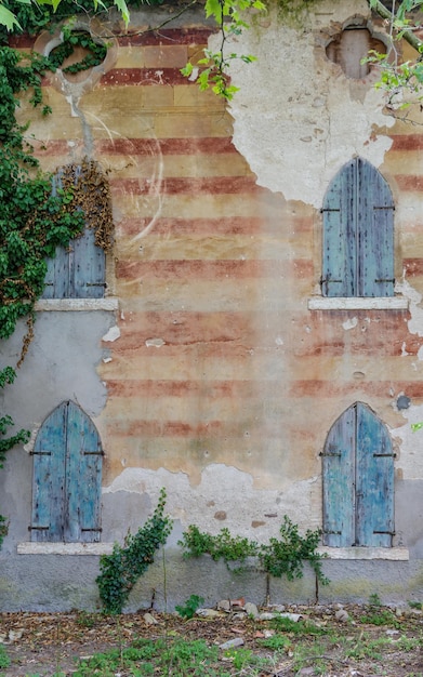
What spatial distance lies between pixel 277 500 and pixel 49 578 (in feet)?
7.76

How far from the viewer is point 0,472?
7.11 m

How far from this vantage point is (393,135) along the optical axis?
7.11m

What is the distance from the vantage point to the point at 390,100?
20.9ft

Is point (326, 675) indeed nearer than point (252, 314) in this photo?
Yes

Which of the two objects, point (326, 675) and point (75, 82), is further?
point (75, 82)

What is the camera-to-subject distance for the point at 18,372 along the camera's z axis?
720 centimetres

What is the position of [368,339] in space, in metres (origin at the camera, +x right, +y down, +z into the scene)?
(1.55, 0.01, 7.03)

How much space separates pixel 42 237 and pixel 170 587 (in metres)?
3.69

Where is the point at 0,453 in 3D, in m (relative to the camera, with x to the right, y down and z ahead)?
(-2.09, 1.14, 7.08)

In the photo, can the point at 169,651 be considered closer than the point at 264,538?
Yes

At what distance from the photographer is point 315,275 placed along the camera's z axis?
7.11 metres

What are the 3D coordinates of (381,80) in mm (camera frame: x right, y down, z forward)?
(1526, -2318, 6406)

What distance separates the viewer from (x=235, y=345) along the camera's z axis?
7.09 metres

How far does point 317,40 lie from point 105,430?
4459 mm

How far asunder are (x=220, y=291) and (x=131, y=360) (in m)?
1.12

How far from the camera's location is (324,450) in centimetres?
697

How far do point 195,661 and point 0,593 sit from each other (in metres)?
2.49

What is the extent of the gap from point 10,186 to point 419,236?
4096 millimetres

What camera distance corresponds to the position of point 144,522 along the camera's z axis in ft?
22.9

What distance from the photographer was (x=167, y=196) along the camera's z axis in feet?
23.6
